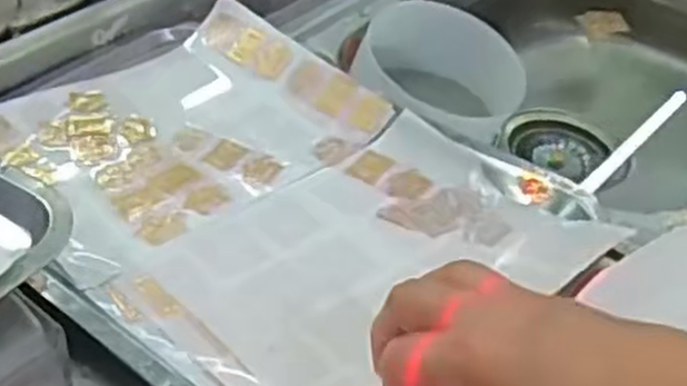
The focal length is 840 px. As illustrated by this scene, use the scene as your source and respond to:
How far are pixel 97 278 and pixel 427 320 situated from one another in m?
0.18

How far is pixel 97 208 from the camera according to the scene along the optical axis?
1.528ft

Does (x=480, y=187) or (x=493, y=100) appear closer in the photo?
(x=480, y=187)

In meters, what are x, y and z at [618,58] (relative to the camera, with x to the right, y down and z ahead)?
(0.251, -0.127, 0.844)

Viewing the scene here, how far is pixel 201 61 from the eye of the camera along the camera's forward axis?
59.7 cm

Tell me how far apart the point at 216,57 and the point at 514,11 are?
1.329 feet

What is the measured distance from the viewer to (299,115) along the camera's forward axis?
0.56 m

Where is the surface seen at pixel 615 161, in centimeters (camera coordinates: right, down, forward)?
(22.3, -2.7, 76.2)

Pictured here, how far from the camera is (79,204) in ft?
1.53

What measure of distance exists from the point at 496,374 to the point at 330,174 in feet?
0.76

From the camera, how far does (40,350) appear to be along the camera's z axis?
0.35 meters

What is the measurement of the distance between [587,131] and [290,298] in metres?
0.43

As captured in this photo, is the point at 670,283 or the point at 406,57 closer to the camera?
the point at 670,283

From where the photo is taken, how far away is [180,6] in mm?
632

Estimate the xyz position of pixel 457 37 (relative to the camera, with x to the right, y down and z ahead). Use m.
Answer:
(0.086, -0.122, 0.683)

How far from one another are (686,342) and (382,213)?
0.22m

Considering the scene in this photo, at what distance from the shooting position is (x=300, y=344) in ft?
1.36

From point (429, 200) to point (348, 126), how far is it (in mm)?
83

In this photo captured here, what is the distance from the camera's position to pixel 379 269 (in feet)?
1.50

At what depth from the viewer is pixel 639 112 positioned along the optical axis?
843 mm

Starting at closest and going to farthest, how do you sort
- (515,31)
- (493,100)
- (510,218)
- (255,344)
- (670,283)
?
(255,344) → (670,283) → (510,218) → (493,100) → (515,31)

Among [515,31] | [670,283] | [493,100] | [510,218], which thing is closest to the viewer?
[670,283]
